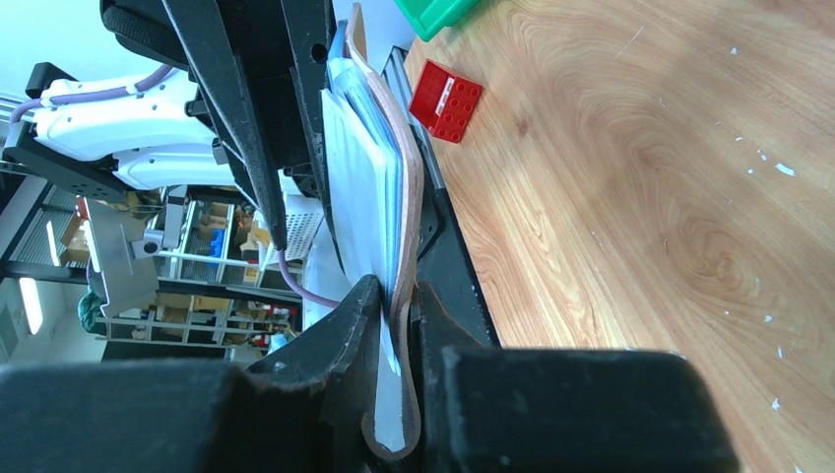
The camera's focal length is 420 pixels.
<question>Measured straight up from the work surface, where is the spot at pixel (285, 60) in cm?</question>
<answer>20.4 cm</answer>
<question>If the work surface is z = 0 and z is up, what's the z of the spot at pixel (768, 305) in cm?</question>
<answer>0.0 cm</answer>
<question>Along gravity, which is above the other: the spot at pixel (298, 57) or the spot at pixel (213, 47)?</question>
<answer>The spot at pixel (213, 47)</answer>
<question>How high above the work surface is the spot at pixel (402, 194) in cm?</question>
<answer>17.6 cm</answer>
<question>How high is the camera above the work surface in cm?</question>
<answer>21.9 cm</answer>
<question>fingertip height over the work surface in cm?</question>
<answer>15.8 cm</answer>
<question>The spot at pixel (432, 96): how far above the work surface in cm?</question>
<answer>2.2 cm</answer>
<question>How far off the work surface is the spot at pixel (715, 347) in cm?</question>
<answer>0.0 cm</answer>
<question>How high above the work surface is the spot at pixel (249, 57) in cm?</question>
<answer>21.9 cm</answer>
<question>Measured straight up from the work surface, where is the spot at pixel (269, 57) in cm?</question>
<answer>21.1 cm</answer>
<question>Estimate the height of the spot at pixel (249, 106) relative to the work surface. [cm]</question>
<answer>21.5 cm</answer>
